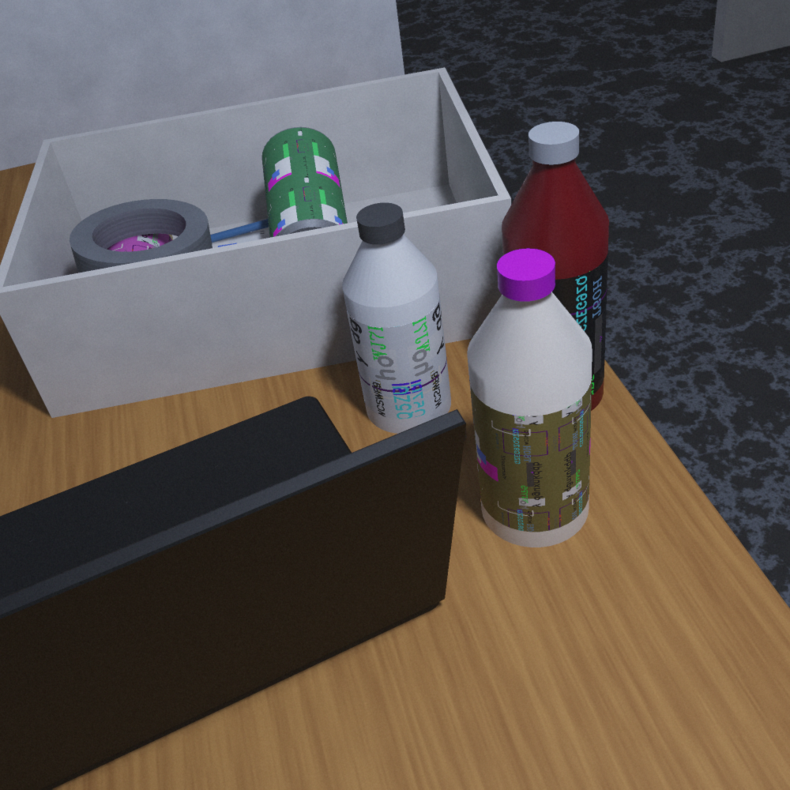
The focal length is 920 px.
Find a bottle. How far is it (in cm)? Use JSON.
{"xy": [532, 407], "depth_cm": 49.9}
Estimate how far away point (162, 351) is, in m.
0.708
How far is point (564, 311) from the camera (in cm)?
49.6
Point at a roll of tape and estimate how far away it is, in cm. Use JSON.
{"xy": [136, 224], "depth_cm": 79.2}
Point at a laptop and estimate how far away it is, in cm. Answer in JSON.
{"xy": [211, 580], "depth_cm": 38.9}
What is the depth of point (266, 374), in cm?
73.7
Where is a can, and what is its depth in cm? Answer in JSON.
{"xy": [302, 182], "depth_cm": 75.7}
